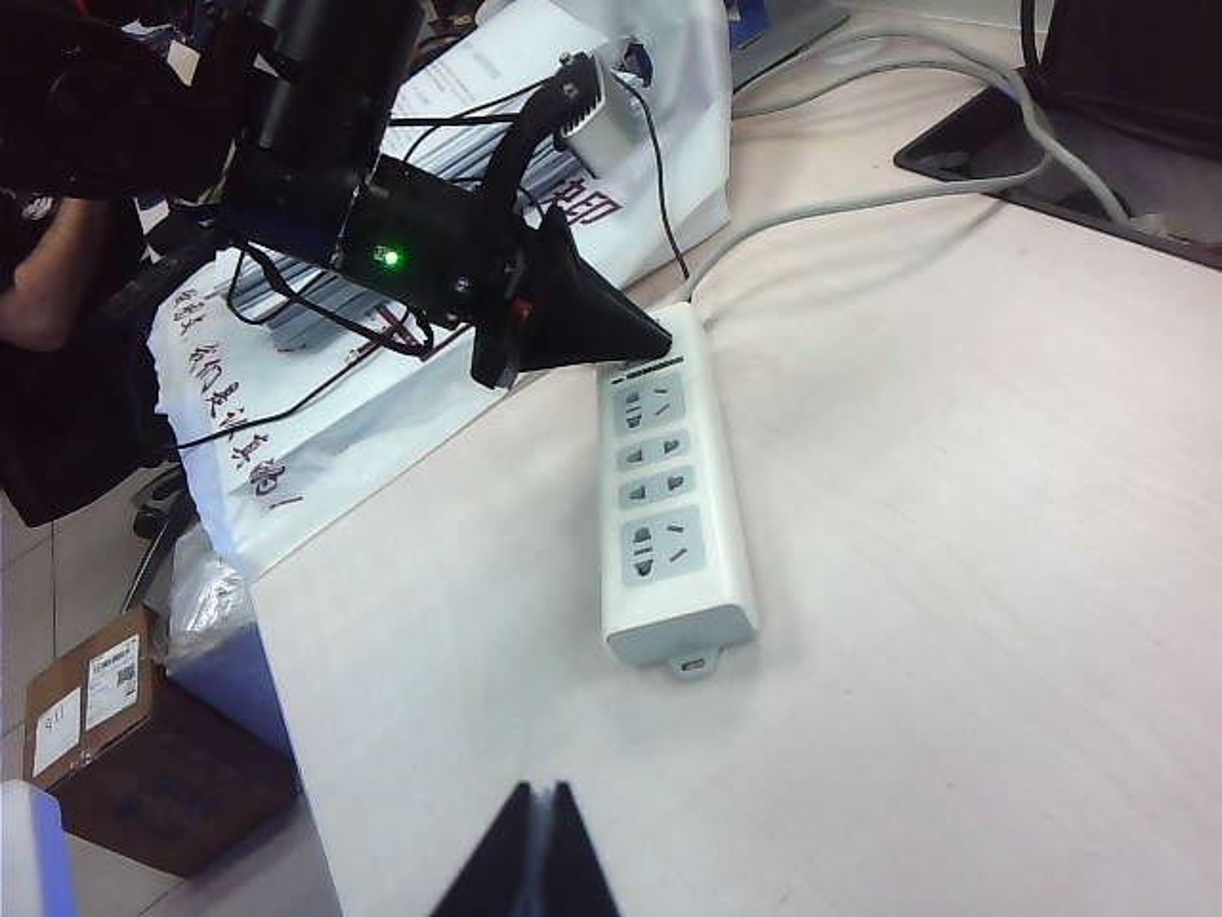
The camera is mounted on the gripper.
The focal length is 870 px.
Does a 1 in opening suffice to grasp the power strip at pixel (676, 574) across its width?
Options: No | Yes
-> No
